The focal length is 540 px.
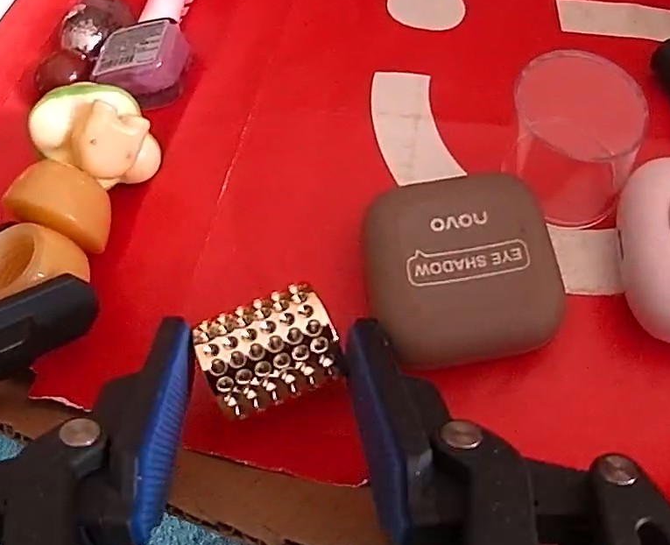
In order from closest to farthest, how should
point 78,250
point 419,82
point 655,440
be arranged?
point 655,440, point 78,250, point 419,82

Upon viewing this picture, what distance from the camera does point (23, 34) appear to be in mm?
200

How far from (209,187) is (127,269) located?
0.04 m

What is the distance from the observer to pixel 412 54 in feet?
0.60

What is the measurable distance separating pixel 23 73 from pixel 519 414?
9.08 inches

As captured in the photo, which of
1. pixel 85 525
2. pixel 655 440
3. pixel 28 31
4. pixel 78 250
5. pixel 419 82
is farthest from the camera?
pixel 28 31

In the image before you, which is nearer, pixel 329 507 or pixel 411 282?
pixel 329 507

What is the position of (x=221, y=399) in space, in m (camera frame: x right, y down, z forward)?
(-0.024, 0.028, 0.112)

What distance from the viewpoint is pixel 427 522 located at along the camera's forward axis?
0.235 ft

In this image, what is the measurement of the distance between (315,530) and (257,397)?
0.03 m

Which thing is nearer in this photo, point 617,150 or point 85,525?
point 85,525

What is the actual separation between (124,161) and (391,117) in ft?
0.29

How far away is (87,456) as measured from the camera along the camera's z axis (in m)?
0.07

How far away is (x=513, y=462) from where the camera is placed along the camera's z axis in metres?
0.08

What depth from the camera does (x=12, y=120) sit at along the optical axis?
0.620 ft

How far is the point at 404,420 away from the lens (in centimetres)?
8.7

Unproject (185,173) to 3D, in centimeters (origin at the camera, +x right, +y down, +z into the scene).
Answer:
(-5.0, -3.3, 17.3)

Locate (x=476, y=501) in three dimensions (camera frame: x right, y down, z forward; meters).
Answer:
(0.020, 0.033, 0.069)

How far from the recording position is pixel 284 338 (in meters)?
0.11

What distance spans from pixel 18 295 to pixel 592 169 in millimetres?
146

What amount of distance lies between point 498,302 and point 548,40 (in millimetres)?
118

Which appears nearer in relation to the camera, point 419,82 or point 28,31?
point 419,82

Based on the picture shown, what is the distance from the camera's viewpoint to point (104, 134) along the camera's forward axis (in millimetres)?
149
